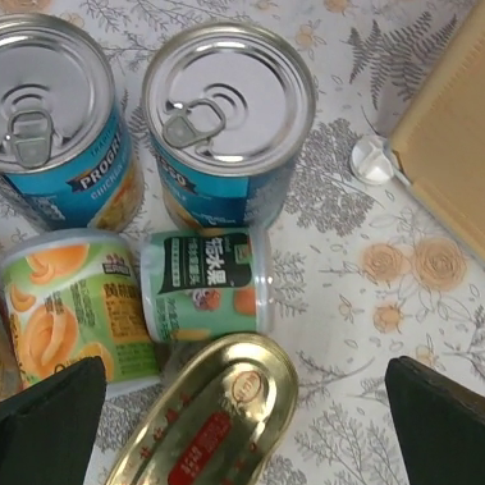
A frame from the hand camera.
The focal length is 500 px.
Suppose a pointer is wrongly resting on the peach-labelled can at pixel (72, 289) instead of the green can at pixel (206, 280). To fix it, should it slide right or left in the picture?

right

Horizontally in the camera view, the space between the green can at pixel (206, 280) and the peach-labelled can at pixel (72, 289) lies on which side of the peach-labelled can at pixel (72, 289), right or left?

right

